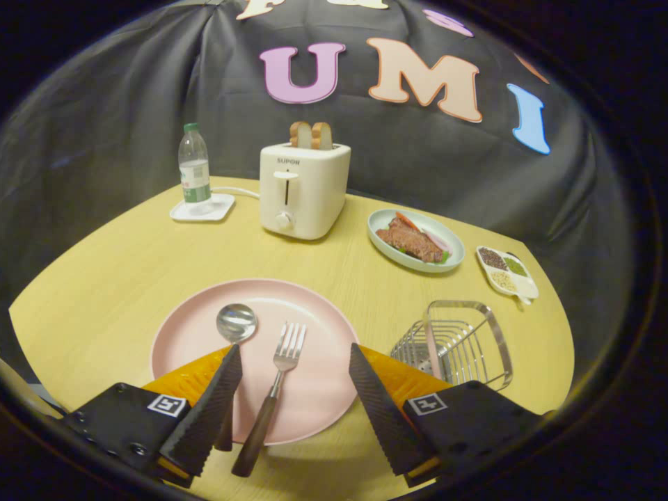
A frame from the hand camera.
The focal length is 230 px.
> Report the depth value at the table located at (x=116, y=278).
The camera is 235mm from the table located at (x=116, y=278).
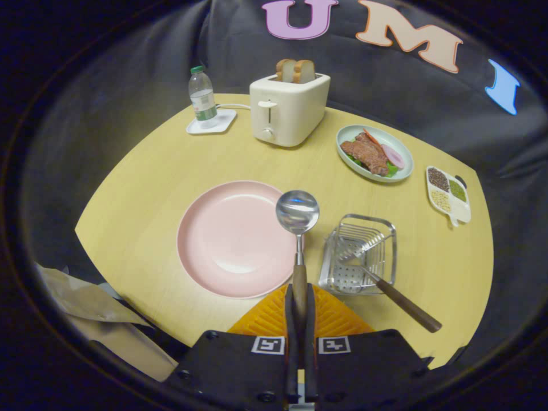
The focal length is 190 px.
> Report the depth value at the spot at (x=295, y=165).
The camera is 384mm from the spot at (x=295, y=165).
